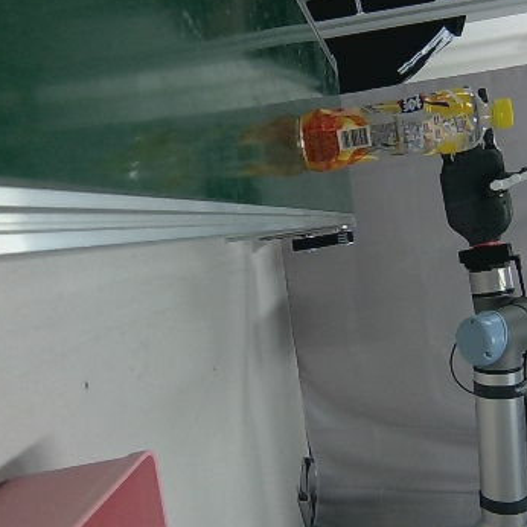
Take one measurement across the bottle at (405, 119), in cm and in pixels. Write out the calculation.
True size ~ 6.1 cm
Edges: (402, 99), (410, 153)
Apparent size = sqrt((410 - 402)**2 + (153 - 99)**2) = 55 px
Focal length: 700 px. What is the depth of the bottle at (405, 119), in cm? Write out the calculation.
Depth = focal length * true size / apparent size = 700 * 6.1 / 55 = 77.6 cm
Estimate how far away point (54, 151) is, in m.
0.216
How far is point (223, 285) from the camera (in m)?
1.091
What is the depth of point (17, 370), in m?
0.529
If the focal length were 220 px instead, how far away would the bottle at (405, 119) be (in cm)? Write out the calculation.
Depth = focal length * true size / apparent size = 220 * 6.1 / 55 = 24.4 cm
